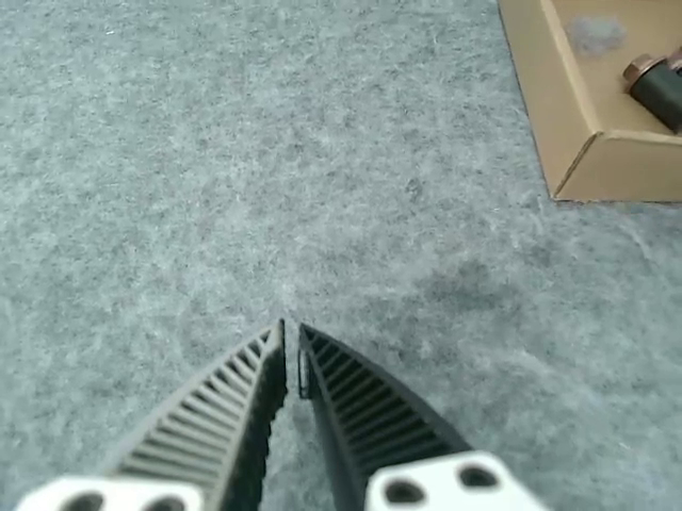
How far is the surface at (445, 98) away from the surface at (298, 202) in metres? 0.094
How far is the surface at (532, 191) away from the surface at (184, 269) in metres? 0.152
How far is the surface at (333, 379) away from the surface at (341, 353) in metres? 0.009
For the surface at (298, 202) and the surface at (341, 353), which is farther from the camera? surface at (298, 202)
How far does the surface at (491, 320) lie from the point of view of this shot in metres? 0.182
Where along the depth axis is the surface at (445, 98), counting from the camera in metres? 0.240
